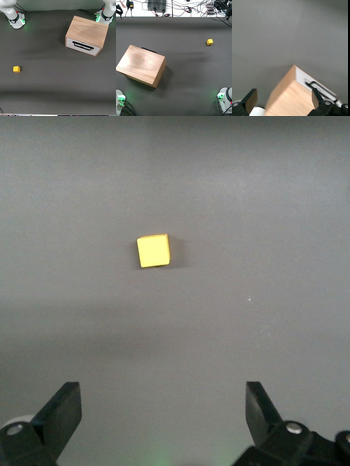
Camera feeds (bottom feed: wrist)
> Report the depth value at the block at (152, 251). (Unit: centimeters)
around 49.4cm
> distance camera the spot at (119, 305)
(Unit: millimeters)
around 567mm
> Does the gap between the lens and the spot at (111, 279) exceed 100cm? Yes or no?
no
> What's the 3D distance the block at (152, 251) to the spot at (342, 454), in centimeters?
around 43.1cm
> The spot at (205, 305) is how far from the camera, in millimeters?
around 565mm
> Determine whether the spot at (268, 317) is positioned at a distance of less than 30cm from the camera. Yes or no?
no
